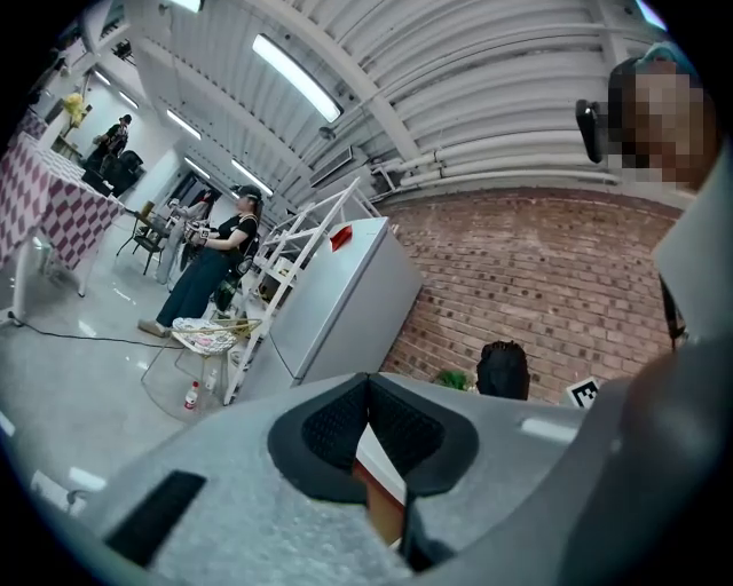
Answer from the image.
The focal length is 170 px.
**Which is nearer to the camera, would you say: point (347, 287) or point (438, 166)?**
point (347, 287)

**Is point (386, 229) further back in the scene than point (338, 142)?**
no

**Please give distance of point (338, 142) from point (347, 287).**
7.9 feet

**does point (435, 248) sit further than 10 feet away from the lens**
no

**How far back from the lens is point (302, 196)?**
12.2 feet

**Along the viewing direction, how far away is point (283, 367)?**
2.3 feet

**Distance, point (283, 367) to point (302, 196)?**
13.7 feet

